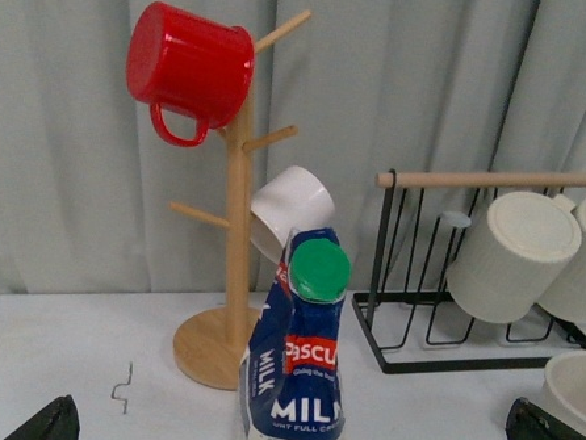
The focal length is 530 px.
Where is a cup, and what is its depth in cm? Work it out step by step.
Pixel: (189, 63)
Edges: (165, 140), (204, 19)
Size in pixels = √((204 - 165)² + (140 - 19)²) = 127 px
Actual size ≈ 8.4 cm
Distance = focal length × actual size / size in pixels = 530 × 8.4 / 127 = 35.1 cm
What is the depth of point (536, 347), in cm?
54.0
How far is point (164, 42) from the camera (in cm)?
33.8
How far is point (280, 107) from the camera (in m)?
0.482
